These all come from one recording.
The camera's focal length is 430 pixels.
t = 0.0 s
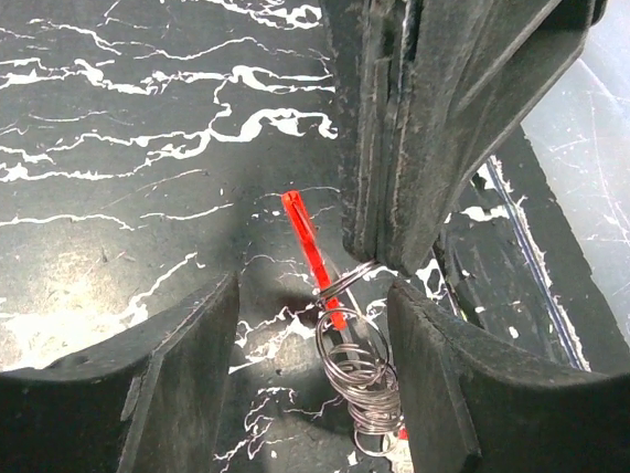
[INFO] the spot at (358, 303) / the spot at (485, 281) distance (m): 0.102
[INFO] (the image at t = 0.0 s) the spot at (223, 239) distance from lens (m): 0.256
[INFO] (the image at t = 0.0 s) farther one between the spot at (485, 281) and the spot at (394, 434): spot at (485, 281)
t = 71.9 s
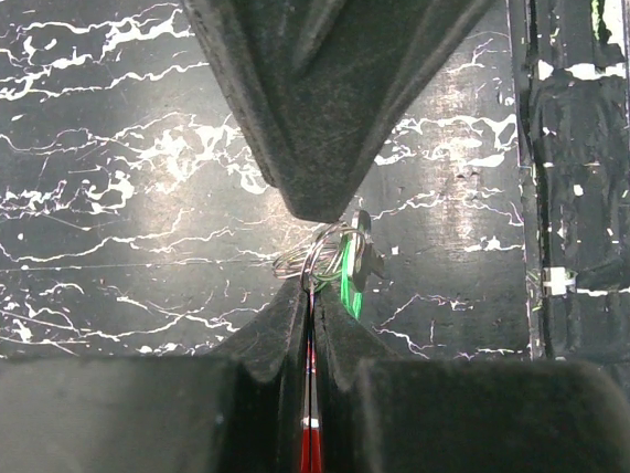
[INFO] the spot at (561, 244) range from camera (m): 0.326
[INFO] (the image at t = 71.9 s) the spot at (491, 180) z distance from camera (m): 0.327
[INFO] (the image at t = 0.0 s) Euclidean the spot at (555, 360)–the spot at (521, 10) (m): 0.276
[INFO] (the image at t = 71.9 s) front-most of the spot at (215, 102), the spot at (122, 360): spot at (122, 360)
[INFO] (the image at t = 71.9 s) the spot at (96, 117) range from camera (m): 0.358
